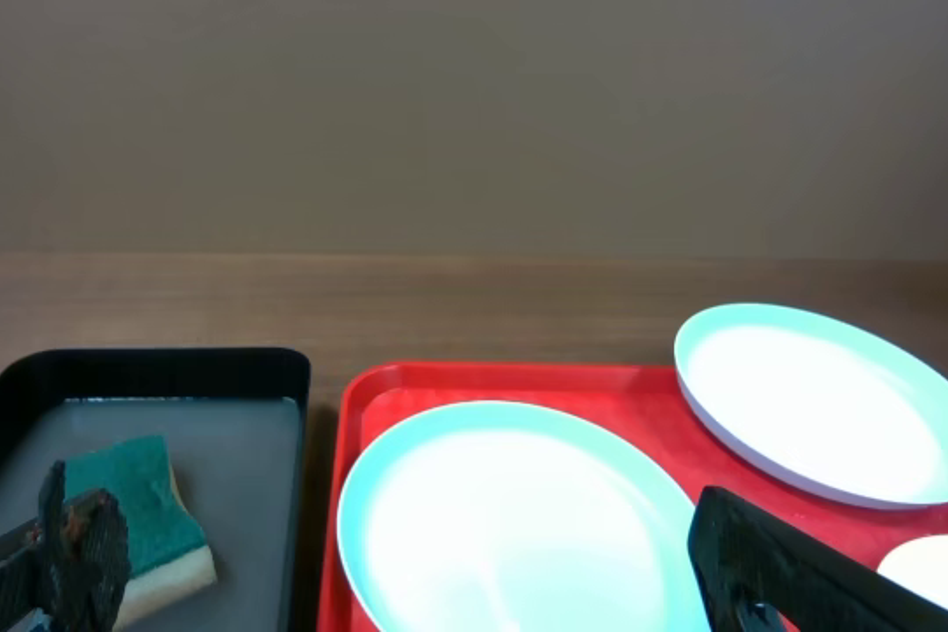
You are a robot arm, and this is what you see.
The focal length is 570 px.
In this image, is the red tray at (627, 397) less than 20 centimeters from the tips of the fingers? (Y/N) Answer: N
can u tell if the plate at (515, 520) is left or right of gripper Answer: Right, that's it.
gripper pushed 39 centimeters where it points... still short of the plate at (515, 520)? (Y/N) Answer: N
Suppose you drive the end effector forward by 9.8 centimeters. Would you still come up short of the sponge? (Y/N) Answer: Y
With respect to the gripper, is the sponge located on the left or on the right? Answer: Easy: left.
